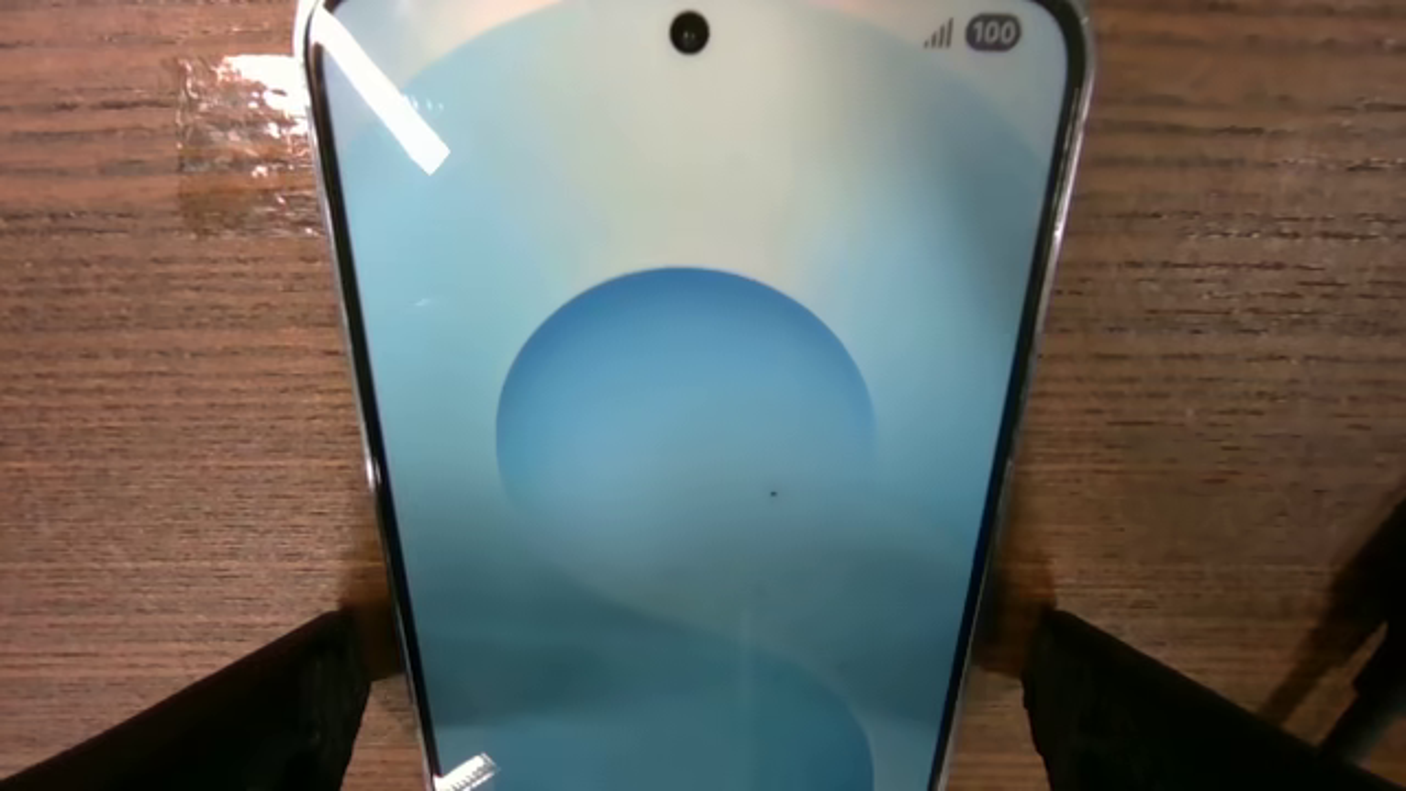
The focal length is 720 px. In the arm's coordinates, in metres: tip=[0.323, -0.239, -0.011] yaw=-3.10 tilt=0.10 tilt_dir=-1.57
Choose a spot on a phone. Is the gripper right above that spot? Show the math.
Phone: pixel (695, 207)
Where the gripper would land: (698, 649)
Gap right in the picture: about -0.001 m
Gap up in the picture: about 0.057 m
Picture right, in the arm's axes = (cos(yaw), sin(yaw)) = (cos(-3.10), sin(-3.10)) = (-0.999, -0.042)
Picture up, in the arm's axes = (-sin(yaw), cos(yaw)) = (0.042, -0.999)
Move = gap right * picture right + gap up * picture up = -0.001 * (-0.999, -0.042) + 0.057 * (0.042, -0.999) = (0.003, -0.057) m
Target = tip + move = (0.323, -0.239) + (0.003, -0.057) = (0.326, -0.296) m
Distance to move = sqrt(0.003^2 + (-0.057)^2) = 0.057 m
Lined up (within 0.02 m)? 0.057 >= 0.02, so no
